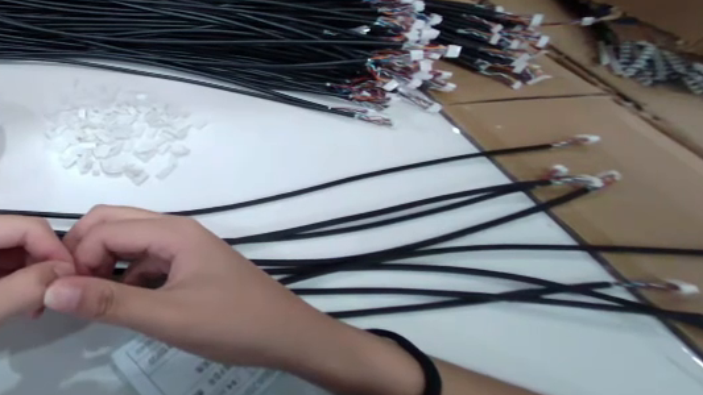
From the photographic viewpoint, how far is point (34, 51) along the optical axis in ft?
0.908

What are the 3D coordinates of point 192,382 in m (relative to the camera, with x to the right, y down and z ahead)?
(-0.072, 0.121, 0.231)

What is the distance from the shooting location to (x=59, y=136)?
26.1 cm

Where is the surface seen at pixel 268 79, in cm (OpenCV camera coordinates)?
(-5.2, -13.1, 38.1)

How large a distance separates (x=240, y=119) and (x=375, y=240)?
140 millimetres

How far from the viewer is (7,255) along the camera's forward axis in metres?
0.176

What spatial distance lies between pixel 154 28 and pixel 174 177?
18.3cm

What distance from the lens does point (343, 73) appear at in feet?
1.361

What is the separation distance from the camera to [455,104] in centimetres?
46.9

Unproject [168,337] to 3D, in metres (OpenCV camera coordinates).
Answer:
(-0.064, 0.075, 0.174)

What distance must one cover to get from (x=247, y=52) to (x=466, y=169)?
20.4 centimetres

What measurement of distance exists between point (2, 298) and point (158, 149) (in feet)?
0.623

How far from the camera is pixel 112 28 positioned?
1.007ft

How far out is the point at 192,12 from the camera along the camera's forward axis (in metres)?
0.334

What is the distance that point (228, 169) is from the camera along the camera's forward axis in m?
0.318

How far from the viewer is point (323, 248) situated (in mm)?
315
